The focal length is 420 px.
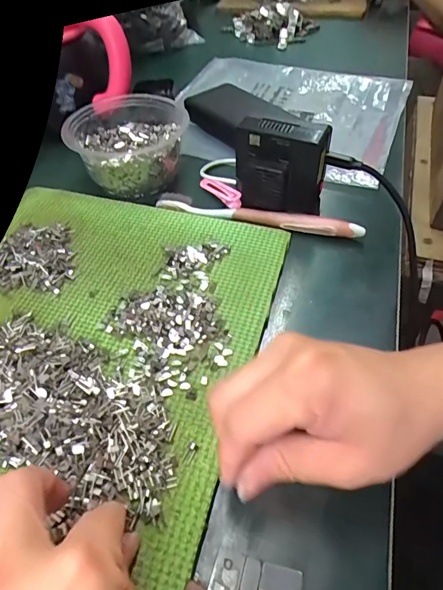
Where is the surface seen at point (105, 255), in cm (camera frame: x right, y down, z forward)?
(-9.7, -3.4, 35.0)

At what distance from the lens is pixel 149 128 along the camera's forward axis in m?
0.434

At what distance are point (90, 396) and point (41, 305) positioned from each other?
0.330ft

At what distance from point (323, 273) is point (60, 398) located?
21.7cm

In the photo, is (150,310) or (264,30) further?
(264,30)

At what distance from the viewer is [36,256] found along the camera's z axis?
13.30 inches

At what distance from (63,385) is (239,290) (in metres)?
0.140

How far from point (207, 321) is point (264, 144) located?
0.550 feet

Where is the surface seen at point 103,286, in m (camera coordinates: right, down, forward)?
(-0.092, -0.007, 0.327)

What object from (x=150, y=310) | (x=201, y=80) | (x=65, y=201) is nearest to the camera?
(x=150, y=310)

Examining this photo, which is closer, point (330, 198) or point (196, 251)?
point (196, 251)

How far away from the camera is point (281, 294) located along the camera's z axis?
32.6 centimetres

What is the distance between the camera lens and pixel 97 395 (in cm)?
25.3

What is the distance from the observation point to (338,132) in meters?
0.496

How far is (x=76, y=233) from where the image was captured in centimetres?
36.9

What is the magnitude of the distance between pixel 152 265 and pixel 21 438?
0.161m

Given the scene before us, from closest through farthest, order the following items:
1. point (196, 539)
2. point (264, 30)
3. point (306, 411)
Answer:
point (306, 411)
point (196, 539)
point (264, 30)

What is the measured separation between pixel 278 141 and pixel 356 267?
0.408ft

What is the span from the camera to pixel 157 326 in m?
0.291

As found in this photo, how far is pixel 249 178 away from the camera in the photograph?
380mm

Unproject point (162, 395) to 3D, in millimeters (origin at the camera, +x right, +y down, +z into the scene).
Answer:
(-36, 62, 260)

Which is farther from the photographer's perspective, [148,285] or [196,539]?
[148,285]

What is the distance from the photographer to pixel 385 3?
2.567ft
